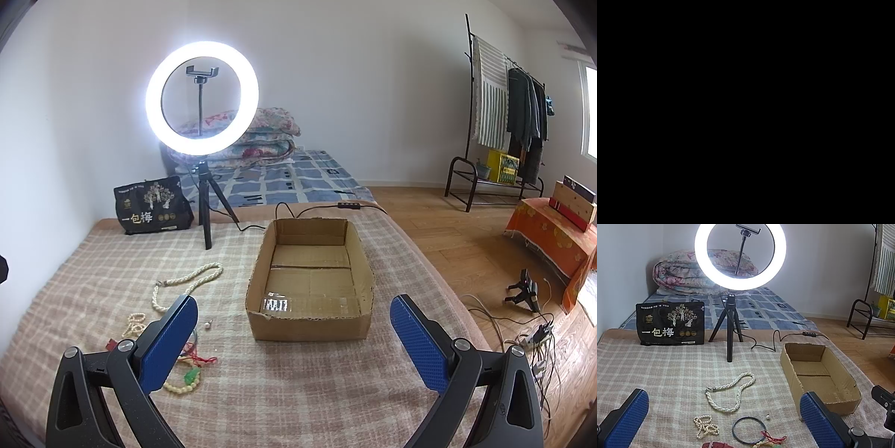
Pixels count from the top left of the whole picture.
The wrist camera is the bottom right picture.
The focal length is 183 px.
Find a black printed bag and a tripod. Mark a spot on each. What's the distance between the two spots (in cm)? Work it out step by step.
Black printed bag: pixel (671, 327), depth: about 59.4 cm
Tripod: pixel (730, 323), depth: about 56.2 cm
Gap across the image: about 19.7 cm
Depth gap = 59.4 - 56.2 = 3.2 cm
Total distance = sqrt(gap across the image^2 + depth gap^2) = sqrt(19.7^2 + 3.2^2) = 20.0 cm
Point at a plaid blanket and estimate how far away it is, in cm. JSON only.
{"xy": [663, 378], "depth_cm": 46.5}
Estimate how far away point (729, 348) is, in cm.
57.0
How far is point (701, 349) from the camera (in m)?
0.605
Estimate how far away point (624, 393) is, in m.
0.386
